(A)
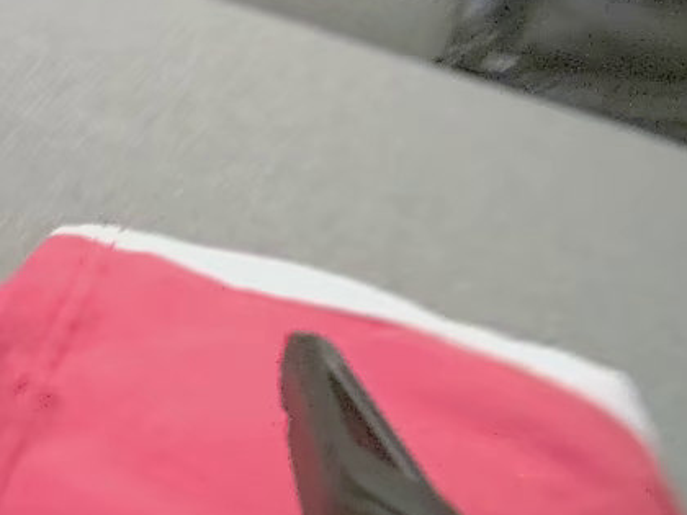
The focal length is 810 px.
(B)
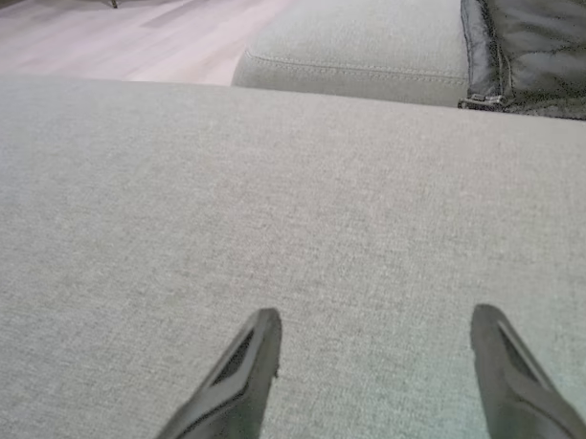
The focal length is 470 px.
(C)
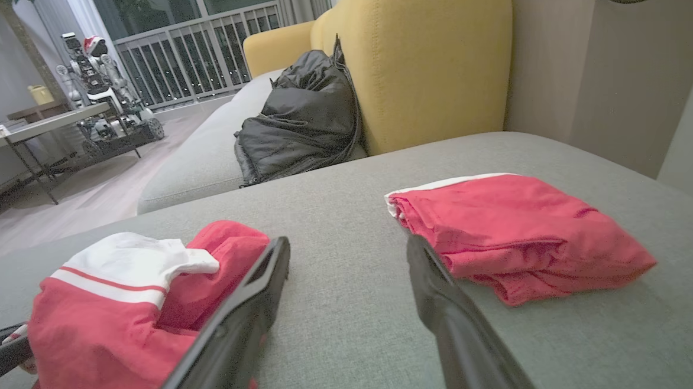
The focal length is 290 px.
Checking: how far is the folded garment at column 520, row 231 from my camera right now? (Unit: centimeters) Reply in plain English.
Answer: About 20.8 cm.
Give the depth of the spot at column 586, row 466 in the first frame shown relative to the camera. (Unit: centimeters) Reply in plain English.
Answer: It's roughly 18.0 cm from the lens.
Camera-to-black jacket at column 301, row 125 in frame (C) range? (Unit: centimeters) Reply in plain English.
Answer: I'd say 62.6 cm.
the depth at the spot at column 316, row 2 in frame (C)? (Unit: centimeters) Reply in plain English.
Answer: I'd estimate 315.8 cm.
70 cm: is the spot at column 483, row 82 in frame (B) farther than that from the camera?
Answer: No
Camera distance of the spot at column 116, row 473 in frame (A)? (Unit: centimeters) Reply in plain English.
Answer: Somewhere near 14.3 cm.
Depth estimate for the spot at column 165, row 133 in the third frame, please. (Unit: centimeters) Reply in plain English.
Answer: I'd say 288.1 cm.
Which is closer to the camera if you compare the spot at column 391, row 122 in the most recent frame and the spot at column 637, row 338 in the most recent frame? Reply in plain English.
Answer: Going with the spot at column 637, row 338 in the most recent frame.
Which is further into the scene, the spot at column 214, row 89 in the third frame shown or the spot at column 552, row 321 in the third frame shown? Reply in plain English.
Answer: That's the spot at column 214, row 89 in the third frame shown.
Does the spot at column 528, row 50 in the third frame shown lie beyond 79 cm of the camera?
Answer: No
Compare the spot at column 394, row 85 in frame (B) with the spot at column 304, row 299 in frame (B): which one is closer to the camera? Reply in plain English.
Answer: The spot at column 304, row 299 in frame (B) is closest.
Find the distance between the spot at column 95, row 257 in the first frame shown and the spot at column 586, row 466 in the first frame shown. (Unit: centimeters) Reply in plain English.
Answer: It comes to 11.0 cm.
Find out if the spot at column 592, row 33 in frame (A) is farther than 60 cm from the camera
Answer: No
